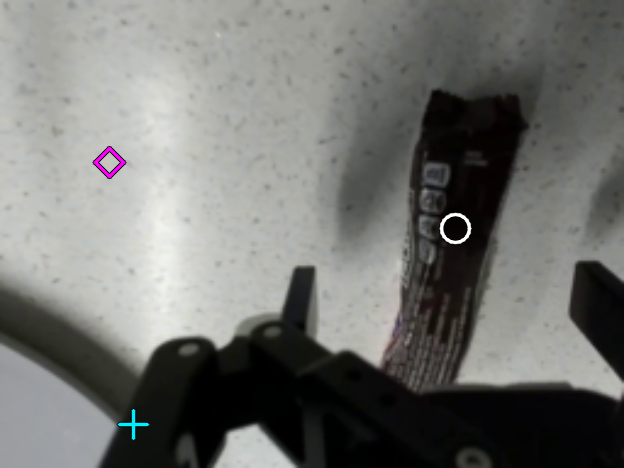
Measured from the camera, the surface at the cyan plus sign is 87 mm away.
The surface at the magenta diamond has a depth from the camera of 173 mm.
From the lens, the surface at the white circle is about 146 mm away.
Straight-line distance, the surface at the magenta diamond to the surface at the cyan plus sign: 111 mm.
